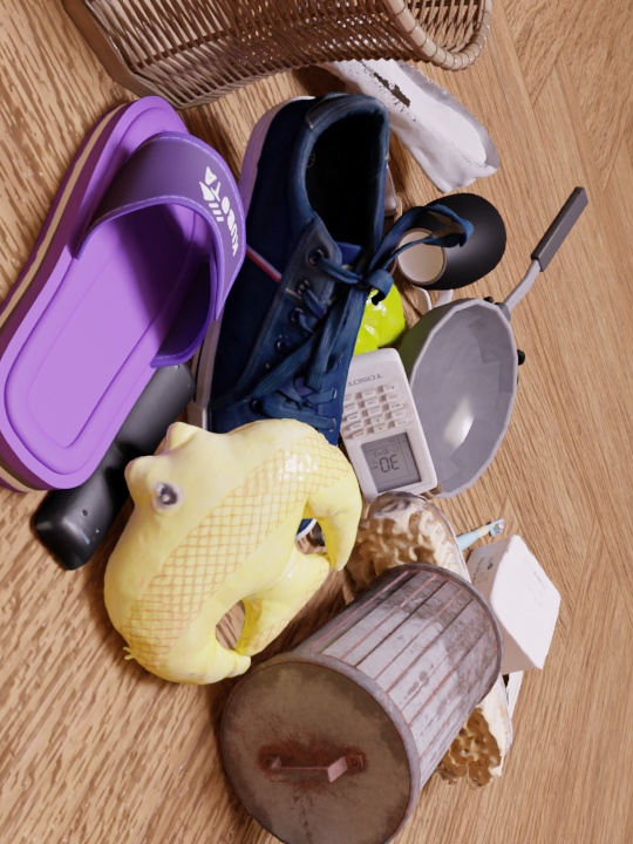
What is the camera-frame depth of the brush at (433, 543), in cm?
87.1
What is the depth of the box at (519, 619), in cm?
105.7
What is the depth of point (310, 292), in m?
0.606
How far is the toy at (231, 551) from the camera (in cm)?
61.3
